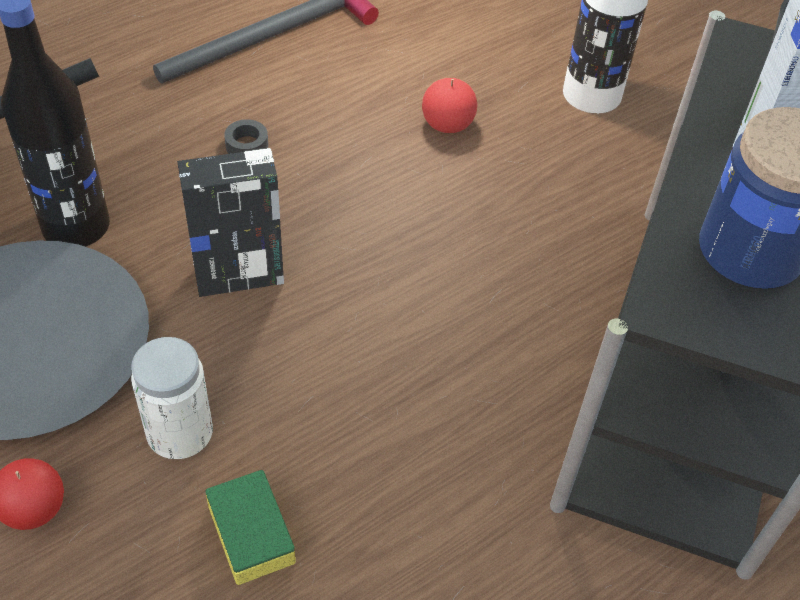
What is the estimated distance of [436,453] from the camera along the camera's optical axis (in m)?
1.074

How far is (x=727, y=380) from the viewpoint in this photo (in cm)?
96.1

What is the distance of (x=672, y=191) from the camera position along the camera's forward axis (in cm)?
91.0

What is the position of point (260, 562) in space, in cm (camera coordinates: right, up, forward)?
(-12.3, -23.1, 96.3)

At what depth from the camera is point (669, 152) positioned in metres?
1.196

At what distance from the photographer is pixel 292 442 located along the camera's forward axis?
1.075 meters

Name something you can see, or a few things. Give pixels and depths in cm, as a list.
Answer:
- jar [172, 397]: 97.6 cm

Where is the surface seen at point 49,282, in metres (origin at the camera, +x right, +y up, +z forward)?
(-0.376, 0.019, 1.176)

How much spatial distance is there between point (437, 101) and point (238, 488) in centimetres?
54.7

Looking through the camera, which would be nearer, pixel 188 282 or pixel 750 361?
pixel 750 361

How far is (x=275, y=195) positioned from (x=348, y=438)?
25.1cm

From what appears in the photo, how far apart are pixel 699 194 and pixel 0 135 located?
0.843m

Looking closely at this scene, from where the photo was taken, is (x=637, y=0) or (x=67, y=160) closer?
(x=67, y=160)

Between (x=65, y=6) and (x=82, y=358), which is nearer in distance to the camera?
(x=82, y=358)

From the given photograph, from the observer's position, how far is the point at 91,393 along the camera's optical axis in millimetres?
1083

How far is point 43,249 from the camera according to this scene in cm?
119.1

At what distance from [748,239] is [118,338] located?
639 mm

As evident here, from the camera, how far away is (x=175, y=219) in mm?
1248
